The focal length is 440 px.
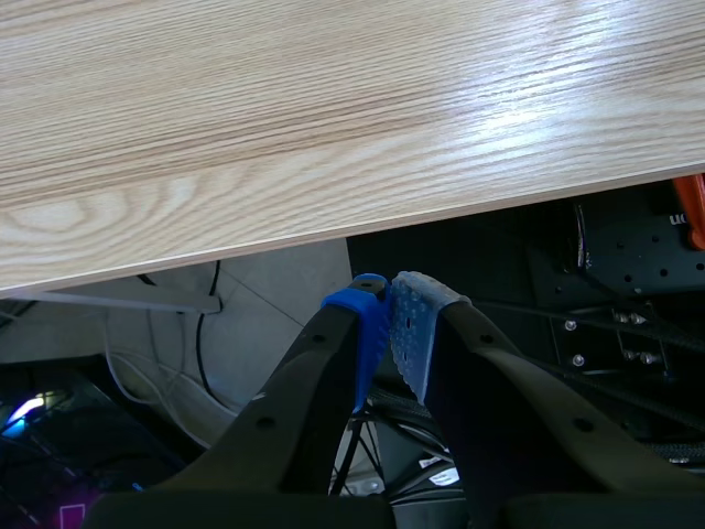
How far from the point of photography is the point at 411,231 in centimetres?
39.8

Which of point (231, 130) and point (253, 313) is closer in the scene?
point (231, 130)

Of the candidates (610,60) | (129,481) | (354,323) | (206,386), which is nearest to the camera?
(354,323)

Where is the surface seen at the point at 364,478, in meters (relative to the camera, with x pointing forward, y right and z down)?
(0.846, 0.016, 0.403)

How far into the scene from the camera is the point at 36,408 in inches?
32.31

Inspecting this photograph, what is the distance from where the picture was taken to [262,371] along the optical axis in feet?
3.015

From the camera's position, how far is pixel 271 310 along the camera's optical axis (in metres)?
0.931

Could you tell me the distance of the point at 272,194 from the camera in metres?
0.182

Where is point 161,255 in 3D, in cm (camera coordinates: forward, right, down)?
(18.3, -8.2, -0.8)

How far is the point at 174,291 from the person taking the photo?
2.553 ft

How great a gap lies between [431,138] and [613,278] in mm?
277

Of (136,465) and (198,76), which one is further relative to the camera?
(136,465)

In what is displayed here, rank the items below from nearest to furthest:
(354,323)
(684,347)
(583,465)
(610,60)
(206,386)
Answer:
(583,465), (354,323), (610,60), (684,347), (206,386)

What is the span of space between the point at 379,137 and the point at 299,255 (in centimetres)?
76.7

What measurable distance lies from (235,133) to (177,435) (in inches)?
33.65

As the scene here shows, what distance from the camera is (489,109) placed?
17.7 centimetres

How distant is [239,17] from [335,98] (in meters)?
0.060

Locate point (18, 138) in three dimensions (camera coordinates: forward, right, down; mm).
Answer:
(197, -155, -62)

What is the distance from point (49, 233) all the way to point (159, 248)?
0.053 m

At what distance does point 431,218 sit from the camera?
18.0 cm

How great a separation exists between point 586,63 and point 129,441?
926 mm

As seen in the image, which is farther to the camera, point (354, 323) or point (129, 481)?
point (129, 481)

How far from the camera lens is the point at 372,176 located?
17.8 cm
